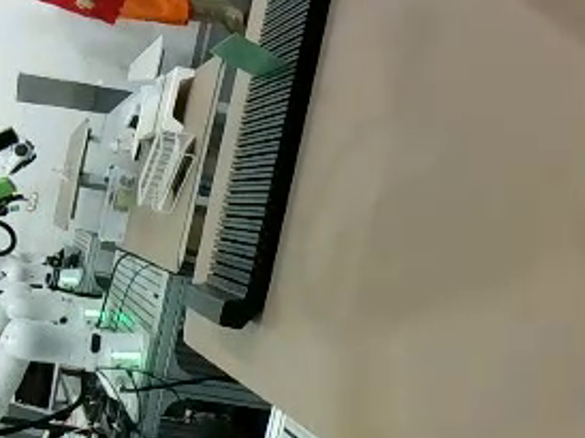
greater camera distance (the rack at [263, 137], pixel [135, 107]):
Pixel [135, 107].
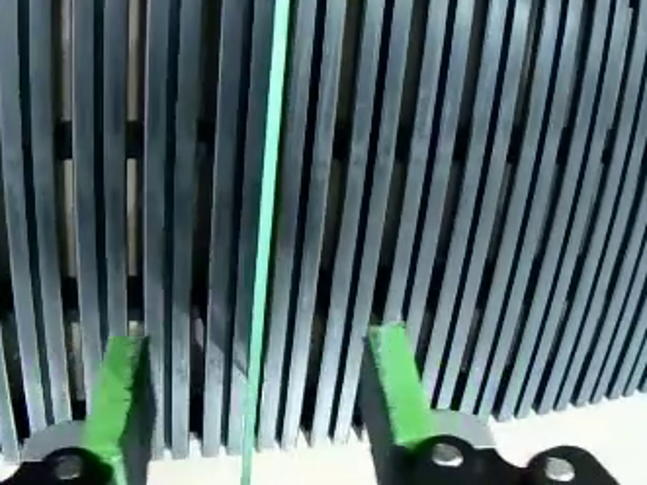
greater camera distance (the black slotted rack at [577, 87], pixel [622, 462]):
Pixel [622, 462].
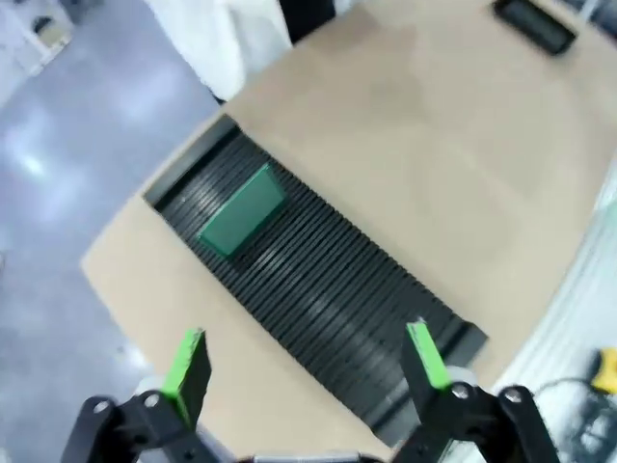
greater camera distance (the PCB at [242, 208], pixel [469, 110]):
Pixel [469, 110].
